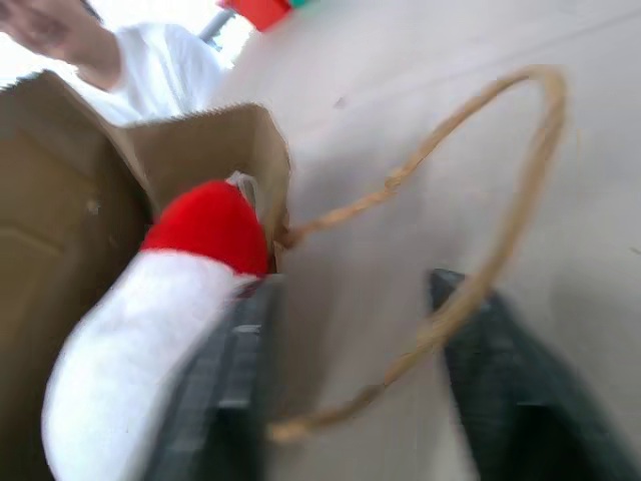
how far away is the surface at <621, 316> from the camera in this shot Maybe 8.7 cm.
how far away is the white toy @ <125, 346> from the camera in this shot Maybe 9.5 cm.
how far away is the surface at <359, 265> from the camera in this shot Maybe 15.3 cm.
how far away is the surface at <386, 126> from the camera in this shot Maybe 19.9 cm.
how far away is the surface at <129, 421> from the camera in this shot Maybe 8.8 cm.
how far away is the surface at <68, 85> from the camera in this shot Maybe 15.1 cm.
